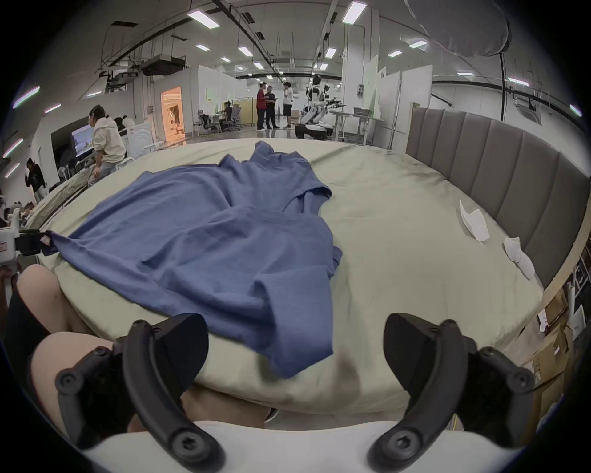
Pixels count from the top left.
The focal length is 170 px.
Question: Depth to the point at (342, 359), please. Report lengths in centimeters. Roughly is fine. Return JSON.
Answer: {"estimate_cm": 11}

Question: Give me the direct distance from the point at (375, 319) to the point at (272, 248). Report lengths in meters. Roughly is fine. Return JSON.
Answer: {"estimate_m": 0.13}

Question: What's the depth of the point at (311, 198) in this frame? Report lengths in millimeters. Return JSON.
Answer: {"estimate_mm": 297}

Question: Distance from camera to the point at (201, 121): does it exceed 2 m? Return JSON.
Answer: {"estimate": true}

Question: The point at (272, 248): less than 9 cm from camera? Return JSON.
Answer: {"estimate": false}

